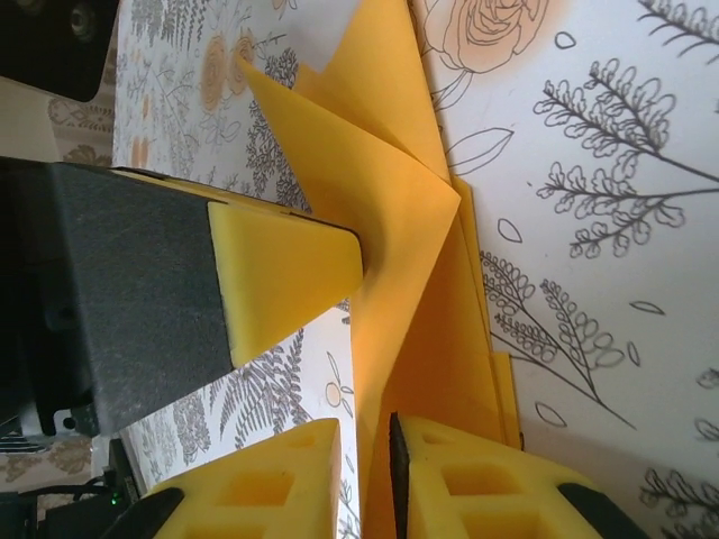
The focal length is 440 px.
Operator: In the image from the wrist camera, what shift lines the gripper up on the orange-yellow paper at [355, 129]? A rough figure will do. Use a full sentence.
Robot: For a straight-on approach to the orange-yellow paper at [355, 129], shift the end effector 0 inches left and 2 inches up.
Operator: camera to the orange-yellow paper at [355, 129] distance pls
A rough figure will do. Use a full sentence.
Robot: Judging by eye, the orange-yellow paper at [355, 129] is 5 inches from the camera.
